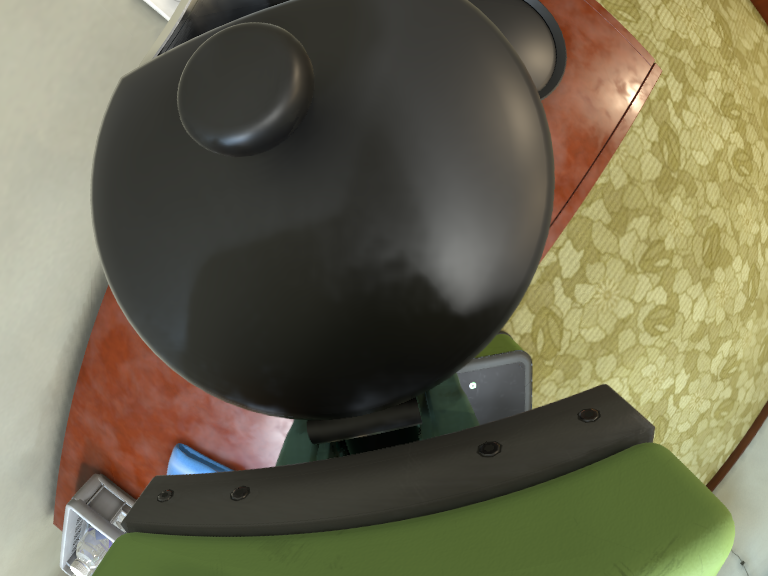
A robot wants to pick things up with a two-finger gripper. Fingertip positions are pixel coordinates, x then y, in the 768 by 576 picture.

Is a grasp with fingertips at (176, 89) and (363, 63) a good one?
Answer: Yes

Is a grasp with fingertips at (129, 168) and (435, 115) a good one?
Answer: Yes

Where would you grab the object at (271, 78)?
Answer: [[164, 114], [379, 104]]

